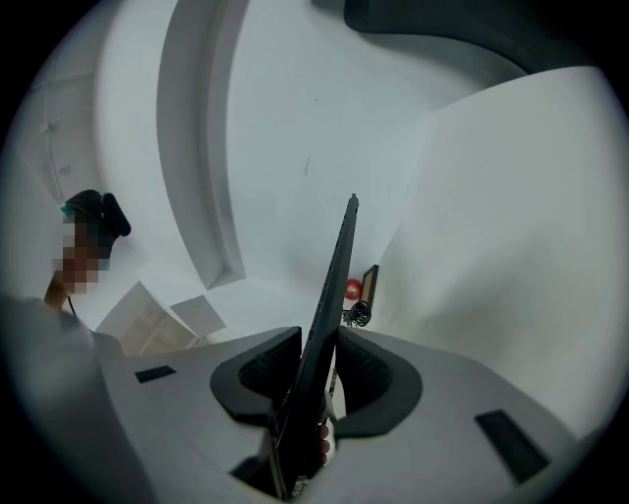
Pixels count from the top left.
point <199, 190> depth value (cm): 45.7
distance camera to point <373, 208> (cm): 38.0
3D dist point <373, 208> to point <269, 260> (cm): 43.0
